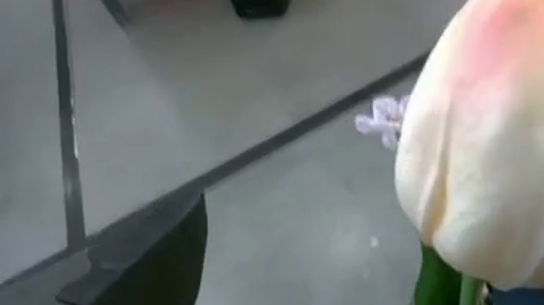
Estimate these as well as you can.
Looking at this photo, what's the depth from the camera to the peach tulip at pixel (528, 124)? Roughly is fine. 6 cm
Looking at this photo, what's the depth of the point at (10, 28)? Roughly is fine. 310 cm
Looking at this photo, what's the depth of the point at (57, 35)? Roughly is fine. 284 cm
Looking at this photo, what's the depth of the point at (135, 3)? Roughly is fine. 280 cm
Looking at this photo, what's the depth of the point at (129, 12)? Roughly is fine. 275 cm
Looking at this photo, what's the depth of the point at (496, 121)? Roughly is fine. 6 cm
